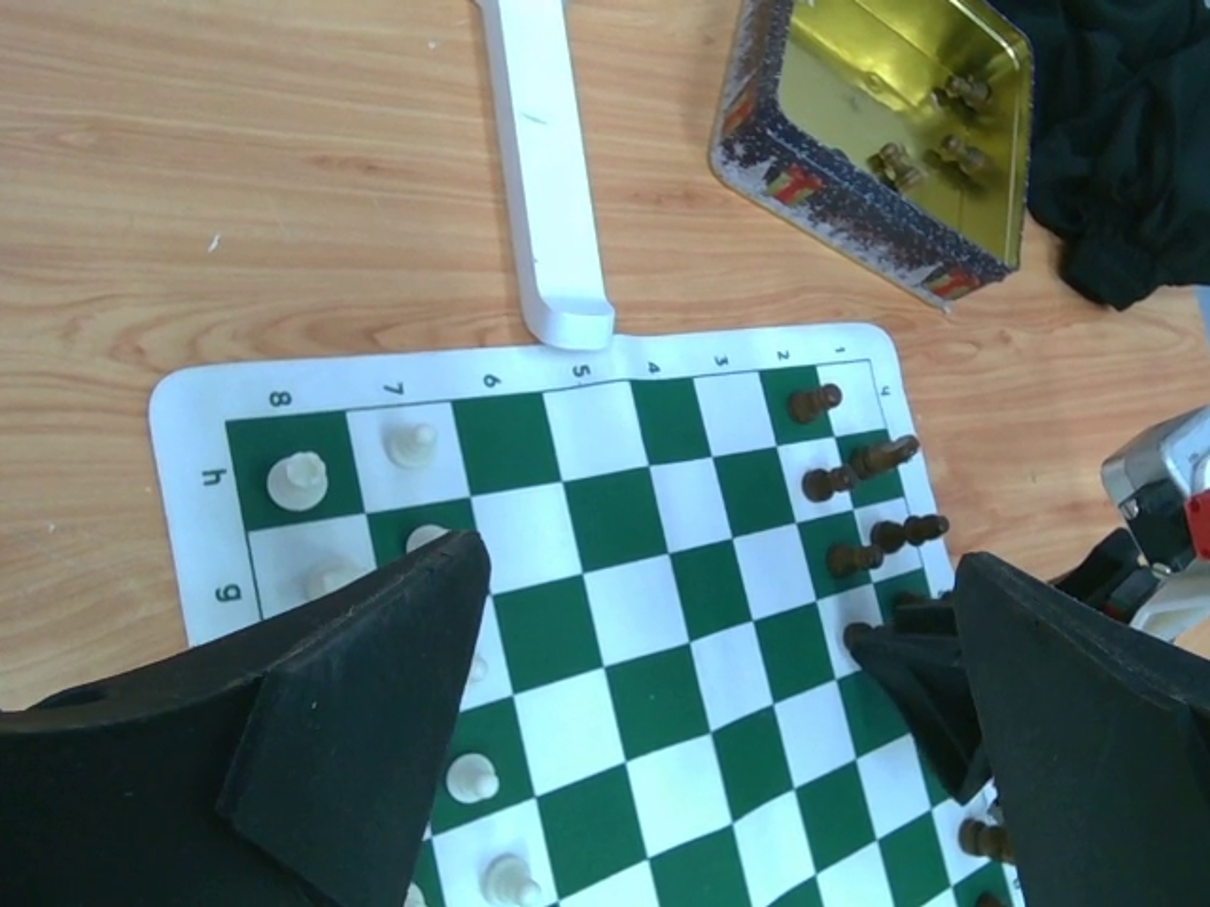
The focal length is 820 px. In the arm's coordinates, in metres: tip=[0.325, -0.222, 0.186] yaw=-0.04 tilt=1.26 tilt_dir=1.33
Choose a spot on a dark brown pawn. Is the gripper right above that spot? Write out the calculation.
Dark brown pawn: at (810, 401)
Spot straight below the gripper: (462, 644)
Offset right in the image ≈ 0.144 m
Offset up in the image ≈ 0.122 m
Image right, in the arm's axes = (cos(yaw), sin(yaw)) = (cos(-0.04), sin(-0.04)) = (0.999, -0.040)
Image up, in the arm's axes = (-sin(yaw), cos(yaw)) = (0.040, 0.999)
Move = offset right × image right + offset up × image up = 0.144 × (0.999, -0.040) + 0.122 × (0.040, 0.999) = (0.149, 0.116) m
Target = tip + move = (0.325, -0.222) + (0.149, 0.116) = (0.474, -0.106) m
Length of the move = √(0.149² + 0.116²) = 0.189 m
Lined up (within 0.02 m)? 0.189 ≥ 0.02, so no
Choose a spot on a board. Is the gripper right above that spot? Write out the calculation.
Board: at (687, 732)
Spot straight below the gripper: (462, 644)
Offset right in the image ≈ 0.093 m
Offset up in the image ≈ -0.027 m
Image right, in the arm's axes = (cos(yaw), sin(yaw)) = (cos(-0.04), sin(-0.04)) = (0.999, -0.040)
Image up, in the arm's axes = (-sin(yaw), cos(yaw)) = (0.040, 0.999)
Move = offset right × image right + offset up × image up = 0.093 × (0.999, -0.040) + (-0.027) × (0.040, 0.999) = (0.092, -0.031) m
Target = tip + move = (0.325, -0.222) + (0.092, -0.031) = (0.417, -0.253) m
Length of the move = √(0.092² + (-0.031)²) = 0.097 m
Lined up (within 0.02 m)? 0.097 ≥ 0.02, so no
